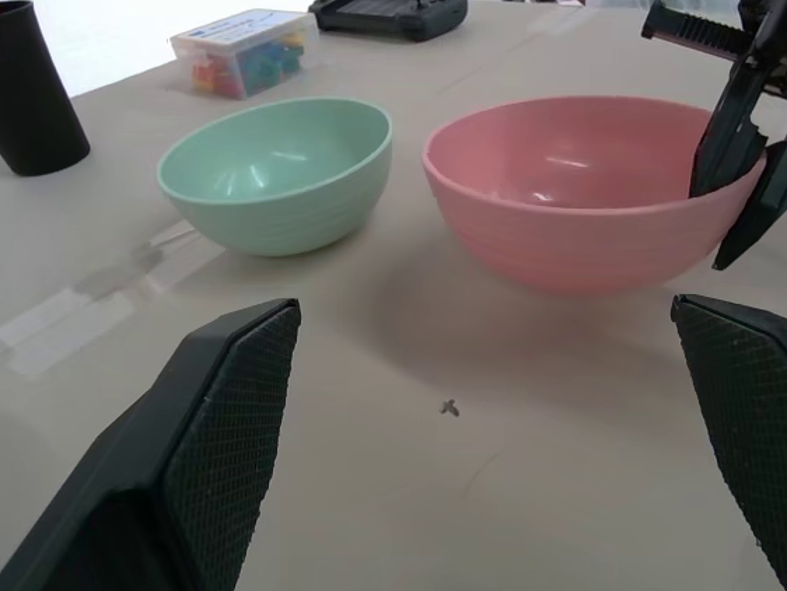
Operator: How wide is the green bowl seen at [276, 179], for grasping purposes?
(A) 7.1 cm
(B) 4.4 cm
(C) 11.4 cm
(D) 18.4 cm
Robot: (C) 11.4 cm
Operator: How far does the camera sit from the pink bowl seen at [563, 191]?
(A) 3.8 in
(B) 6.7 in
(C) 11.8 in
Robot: (C) 11.8 in
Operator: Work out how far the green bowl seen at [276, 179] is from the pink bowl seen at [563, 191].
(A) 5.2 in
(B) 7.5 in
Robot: (B) 7.5 in
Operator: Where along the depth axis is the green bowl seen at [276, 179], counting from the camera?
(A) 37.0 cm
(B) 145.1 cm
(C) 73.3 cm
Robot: (A) 37.0 cm
